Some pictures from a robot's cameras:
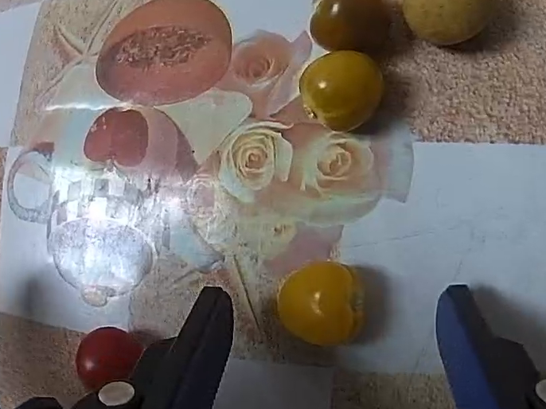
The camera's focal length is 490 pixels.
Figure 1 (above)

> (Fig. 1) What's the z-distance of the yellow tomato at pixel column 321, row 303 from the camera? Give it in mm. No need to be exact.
115
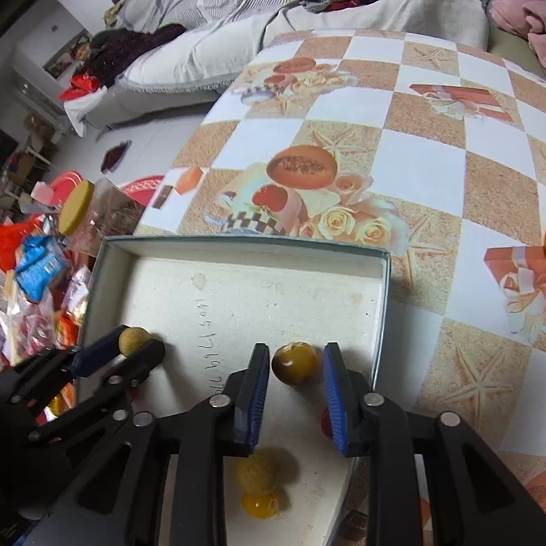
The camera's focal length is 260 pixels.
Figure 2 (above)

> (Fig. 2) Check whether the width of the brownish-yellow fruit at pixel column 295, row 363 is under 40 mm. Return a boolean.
true
